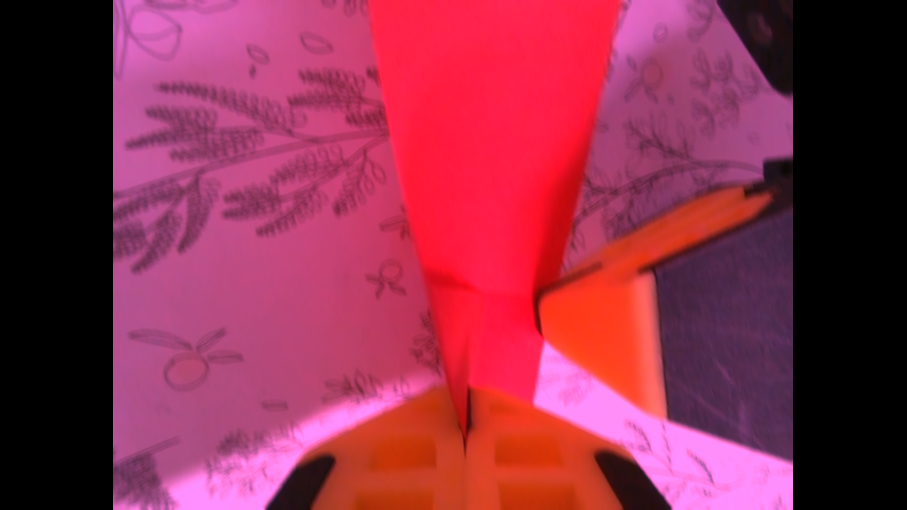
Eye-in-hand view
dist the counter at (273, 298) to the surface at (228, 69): 53 mm
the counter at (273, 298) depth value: 100 mm
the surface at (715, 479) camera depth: 177 mm
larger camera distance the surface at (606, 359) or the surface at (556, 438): the surface at (606, 359)
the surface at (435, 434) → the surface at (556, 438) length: 20 mm
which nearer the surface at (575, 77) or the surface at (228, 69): the surface at (228, 69)
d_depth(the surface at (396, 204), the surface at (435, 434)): 40 mm
